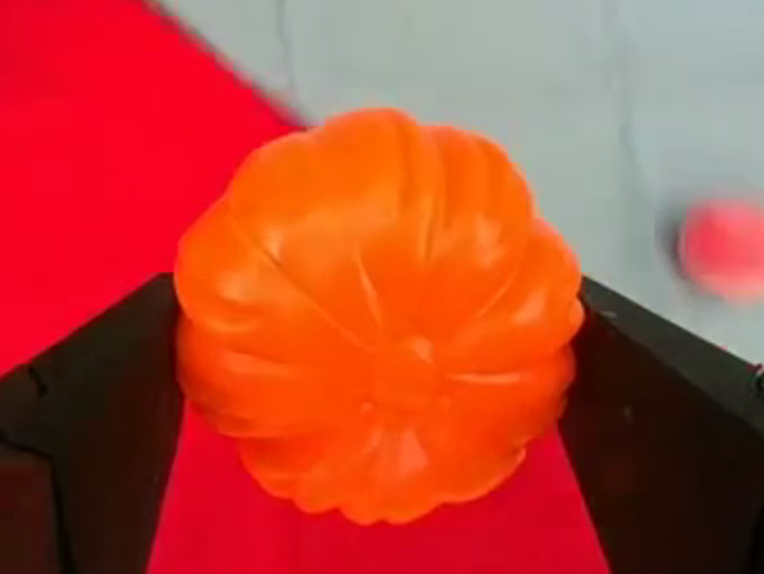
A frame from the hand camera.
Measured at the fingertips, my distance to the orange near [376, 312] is 2.5 centimetres.
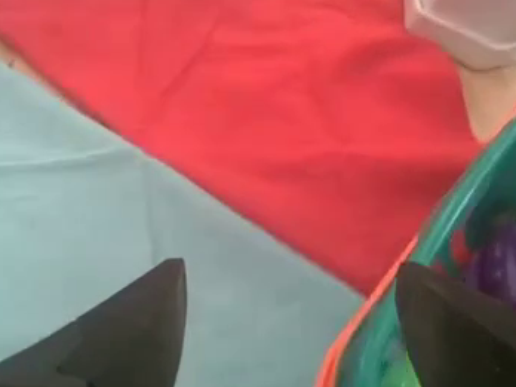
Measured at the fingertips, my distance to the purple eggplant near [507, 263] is 18.5 centimetres.
